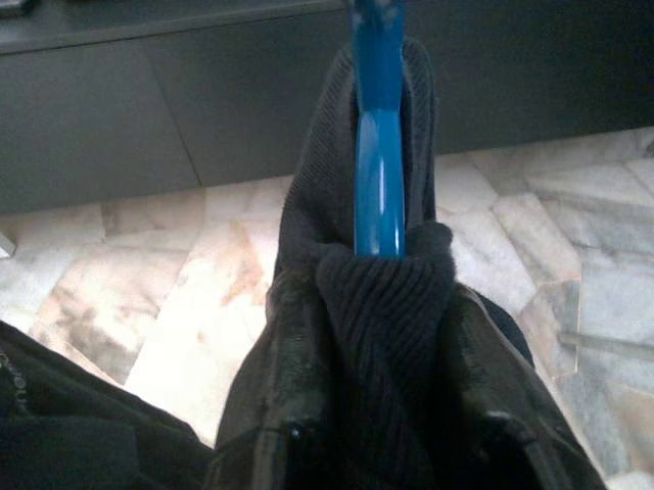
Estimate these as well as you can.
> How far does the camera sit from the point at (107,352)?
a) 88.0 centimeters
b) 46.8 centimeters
a
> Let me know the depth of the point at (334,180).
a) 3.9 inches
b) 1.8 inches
a
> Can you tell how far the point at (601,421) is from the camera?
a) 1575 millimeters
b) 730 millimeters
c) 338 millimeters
b
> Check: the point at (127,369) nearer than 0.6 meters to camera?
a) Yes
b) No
b
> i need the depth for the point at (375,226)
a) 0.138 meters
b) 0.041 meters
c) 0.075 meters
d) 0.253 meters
c
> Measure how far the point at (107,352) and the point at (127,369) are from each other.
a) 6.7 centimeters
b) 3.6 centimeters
a
